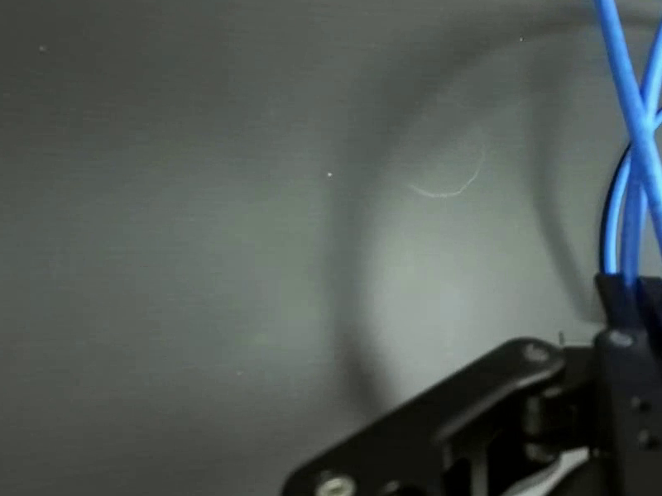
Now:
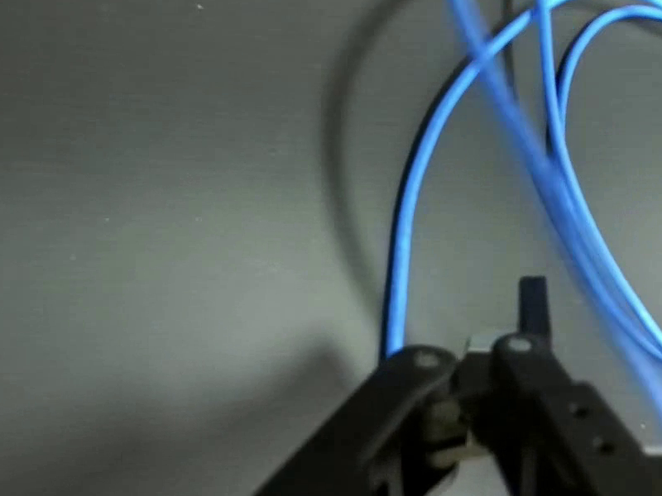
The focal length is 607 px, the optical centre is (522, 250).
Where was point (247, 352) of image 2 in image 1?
hidden
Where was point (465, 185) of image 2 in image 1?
[550, 256]
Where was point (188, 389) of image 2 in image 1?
hidden
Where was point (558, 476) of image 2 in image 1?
on the gripper
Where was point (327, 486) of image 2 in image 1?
on the gripper
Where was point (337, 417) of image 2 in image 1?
on the gripper
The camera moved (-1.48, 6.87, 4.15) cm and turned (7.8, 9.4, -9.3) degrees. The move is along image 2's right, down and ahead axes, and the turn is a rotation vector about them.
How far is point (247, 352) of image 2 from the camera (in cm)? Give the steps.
Same point in image 1: hidden, so can't triangulate
Depth ≈ 18.5 cm
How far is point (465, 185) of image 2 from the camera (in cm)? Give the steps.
Same point in image 1: (550, 256)
Lens distortion: small
With the camera's turn undone = (550, 256) rotated by (-7.8, -9.4, 9.3) degrees = (442, 336)
Disparity in y = 336 - 185 = 151 px
Pixels from centre = 336 - 250 = 86 px
Depth = (focal length * move down - pixels from centre * move ahead) / disparity = (607 * 6.87 - 86 * 4.15) / 151 = (4170.09 - 356.9) / 151 = 3813.19 / 151 = 25.3 cm
